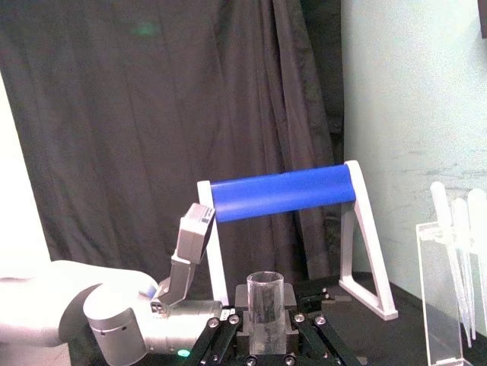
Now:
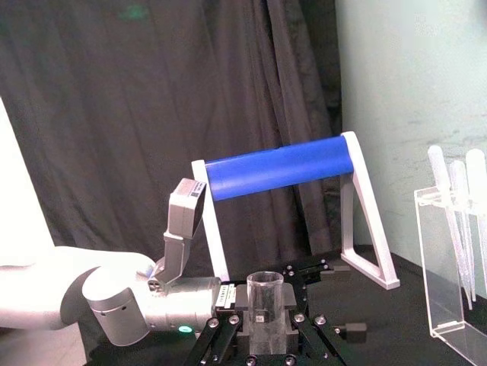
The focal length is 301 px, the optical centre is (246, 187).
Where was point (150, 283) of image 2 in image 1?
[152, 304]
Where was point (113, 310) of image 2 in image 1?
[113, 330]
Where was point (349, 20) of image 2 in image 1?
[354, 51]
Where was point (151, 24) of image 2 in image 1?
[163, 43]
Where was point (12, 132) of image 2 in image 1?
[17, 139]
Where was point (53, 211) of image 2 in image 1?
[51, 220]
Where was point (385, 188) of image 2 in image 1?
[384, 215]
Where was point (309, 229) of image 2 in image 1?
[307, 253]
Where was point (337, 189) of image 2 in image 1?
[338, 215]
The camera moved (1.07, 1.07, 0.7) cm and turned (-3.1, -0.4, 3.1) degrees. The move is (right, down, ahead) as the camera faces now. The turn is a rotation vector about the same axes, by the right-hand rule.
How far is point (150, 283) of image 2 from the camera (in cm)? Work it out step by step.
Match in image 1: (152, 304)
Lens distortion: small
Without the rotation = (152, 304) rotated by (3.1, 0.4, -3.1) degrees = (162, 290)
Disparity in x = 162 - 150 = 12 px
Pixels from centre = 162 - 246 = -84 px
Depth = (focal length * move right - pixels from centre * move ahead) / disparity = (301 * 1.07 - (-84) * 0.7) / 12 = (322.07 - (-58.8)) / 12 = 380.87 / 12 = 31.7 cm
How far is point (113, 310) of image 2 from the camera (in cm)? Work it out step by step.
Match in image 1: (113, 330)
Lens distortion: small
Without the rotation = (113, 330) rotated by (3.1, 0.4, -3.1) degrees = (126, 317)
Disparity in x = 126 - 113 = 13 px
Pixels from centre = 126 - 246 = -120 px
Depth = (focal length * move right - pixels from centre * move ahead) / disparity = (301 * 1.07 - (-120) * 0.7) / 13 = (322.07 - (-84)) / 13 = 406.07 / 13 = 31.2 cm
